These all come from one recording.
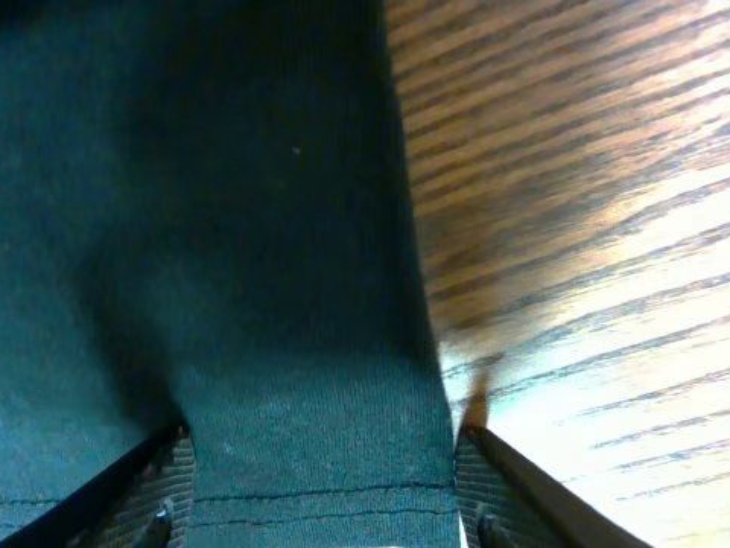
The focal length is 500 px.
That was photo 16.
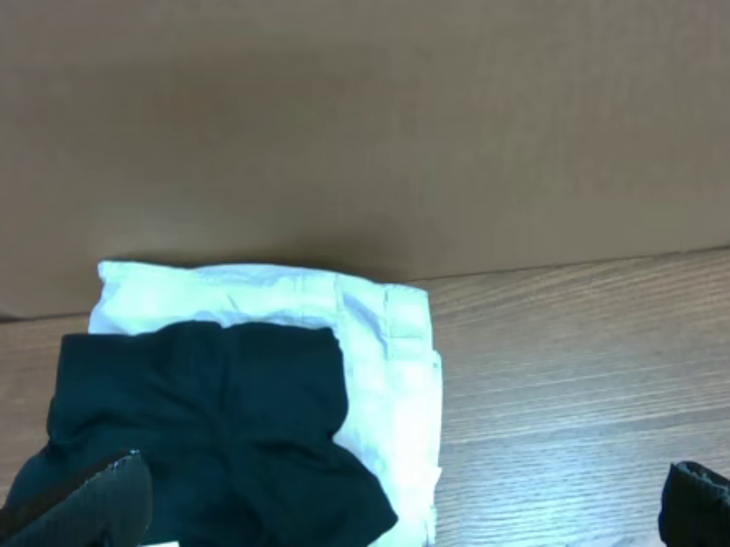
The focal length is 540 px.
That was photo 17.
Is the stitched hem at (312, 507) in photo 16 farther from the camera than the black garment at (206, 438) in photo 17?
No.
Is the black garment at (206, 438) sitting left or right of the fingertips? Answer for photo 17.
left
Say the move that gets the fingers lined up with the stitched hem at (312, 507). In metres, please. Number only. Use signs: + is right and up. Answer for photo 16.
-0.002, -0.009
